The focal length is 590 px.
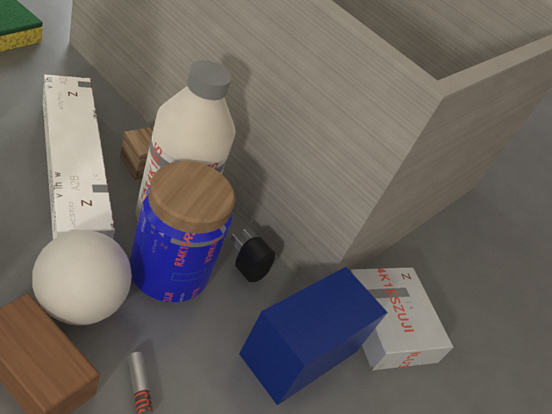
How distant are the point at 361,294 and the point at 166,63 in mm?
279

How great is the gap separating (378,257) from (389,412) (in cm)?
16.2

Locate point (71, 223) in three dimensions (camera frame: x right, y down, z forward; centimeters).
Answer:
(-15.4, 1.2, 44.2)

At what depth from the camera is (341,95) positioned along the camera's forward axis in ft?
1.38

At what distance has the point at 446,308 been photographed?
0.56 m

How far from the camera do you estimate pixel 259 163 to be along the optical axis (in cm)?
50.7

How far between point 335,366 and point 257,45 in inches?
10.34

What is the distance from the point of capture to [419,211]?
570 millimetres

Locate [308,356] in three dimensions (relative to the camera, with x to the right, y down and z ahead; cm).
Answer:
(2.2, 10.1, 39.8)

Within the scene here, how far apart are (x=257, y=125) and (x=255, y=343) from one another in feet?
0.59

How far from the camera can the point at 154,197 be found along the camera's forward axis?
40.1 cm

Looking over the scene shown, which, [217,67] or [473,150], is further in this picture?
[473,150]

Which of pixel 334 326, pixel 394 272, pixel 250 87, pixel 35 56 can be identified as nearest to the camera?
pixel 334 326

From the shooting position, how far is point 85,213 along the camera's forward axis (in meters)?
0.45

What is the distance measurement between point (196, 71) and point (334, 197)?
0.467 feet

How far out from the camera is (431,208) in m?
0.61

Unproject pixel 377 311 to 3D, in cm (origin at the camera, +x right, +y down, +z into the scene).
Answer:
(7.7, 7.9, 44.5)

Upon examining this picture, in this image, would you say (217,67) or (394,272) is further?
(394,272)

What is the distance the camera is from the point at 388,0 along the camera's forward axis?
688 millimetres

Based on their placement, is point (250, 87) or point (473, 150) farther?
point (473, 150)

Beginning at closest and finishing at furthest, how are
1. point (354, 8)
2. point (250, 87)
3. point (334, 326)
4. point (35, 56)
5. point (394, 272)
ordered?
1. point (334, 326)
2. point (250, 87)
3. point (394, 272)
4. point (35, 56)
5. point (354, 8)

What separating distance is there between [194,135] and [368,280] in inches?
7.78

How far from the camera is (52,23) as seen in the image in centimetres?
67.1
